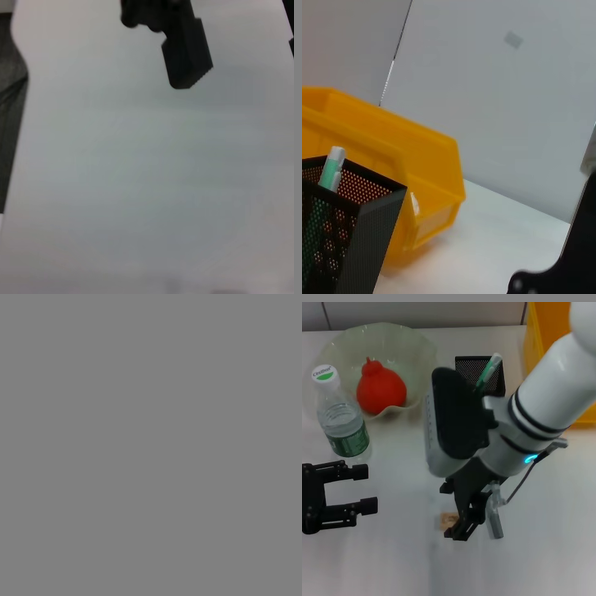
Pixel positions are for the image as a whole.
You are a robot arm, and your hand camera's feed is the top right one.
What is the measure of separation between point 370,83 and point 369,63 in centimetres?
4.6

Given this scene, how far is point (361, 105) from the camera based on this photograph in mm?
622

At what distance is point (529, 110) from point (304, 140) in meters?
0.48

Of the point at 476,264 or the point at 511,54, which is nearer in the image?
the point at 476,264

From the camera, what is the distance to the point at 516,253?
2.104 ft

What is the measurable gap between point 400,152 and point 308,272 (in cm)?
14.5

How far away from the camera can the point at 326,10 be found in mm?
686

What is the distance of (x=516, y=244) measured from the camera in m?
0.67

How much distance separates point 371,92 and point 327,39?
0.22 m

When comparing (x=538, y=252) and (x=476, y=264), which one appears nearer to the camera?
(x=476, y=264)

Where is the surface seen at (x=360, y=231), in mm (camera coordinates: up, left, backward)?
(-58, 60, -345)

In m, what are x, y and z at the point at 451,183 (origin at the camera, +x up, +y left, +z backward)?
(-0.044, -0.003, -0.589)

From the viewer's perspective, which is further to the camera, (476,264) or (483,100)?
(483,100)

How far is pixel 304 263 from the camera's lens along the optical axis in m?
0.35

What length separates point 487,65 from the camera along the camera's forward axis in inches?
35.45

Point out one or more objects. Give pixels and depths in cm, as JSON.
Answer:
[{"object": "pen holder", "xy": [370, 234], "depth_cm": 36.2}]

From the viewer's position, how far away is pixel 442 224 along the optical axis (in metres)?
0.56

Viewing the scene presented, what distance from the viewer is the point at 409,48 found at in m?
0.94
